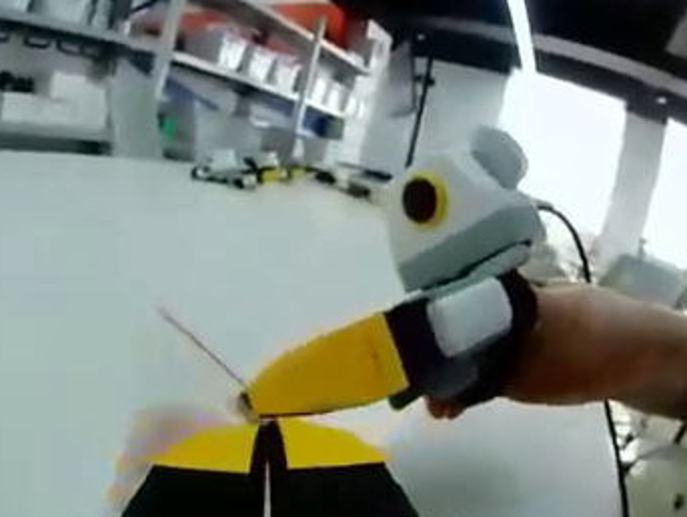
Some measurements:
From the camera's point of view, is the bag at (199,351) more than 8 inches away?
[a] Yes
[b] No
[a] Yes
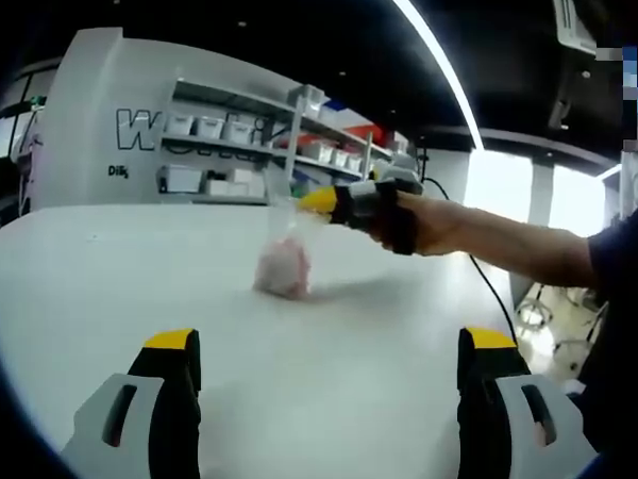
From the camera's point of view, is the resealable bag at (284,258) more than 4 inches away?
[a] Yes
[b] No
[a] Yes
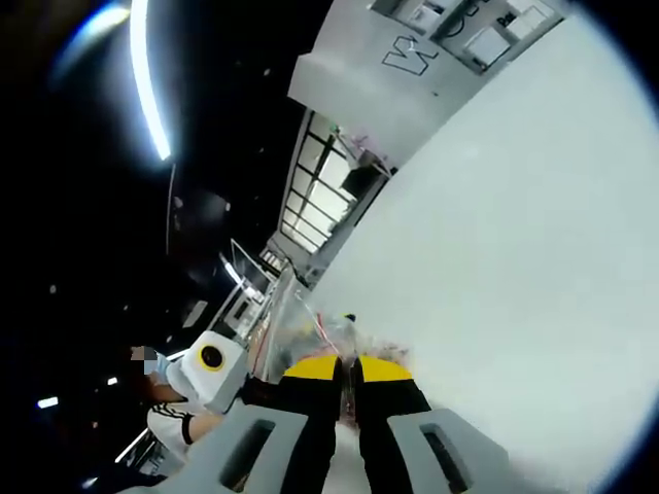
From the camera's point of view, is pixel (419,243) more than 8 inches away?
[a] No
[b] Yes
[b] Yes
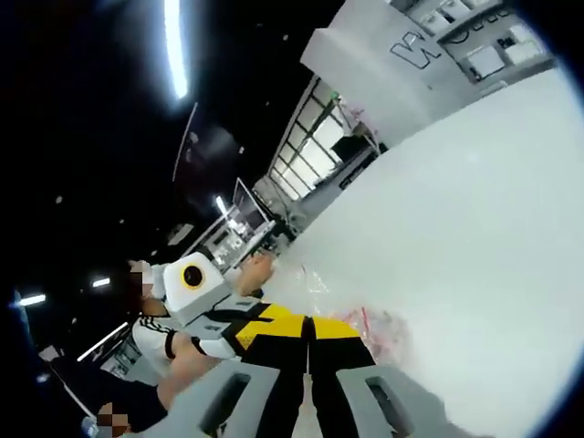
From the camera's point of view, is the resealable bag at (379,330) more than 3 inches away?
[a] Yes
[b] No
[a] Yes
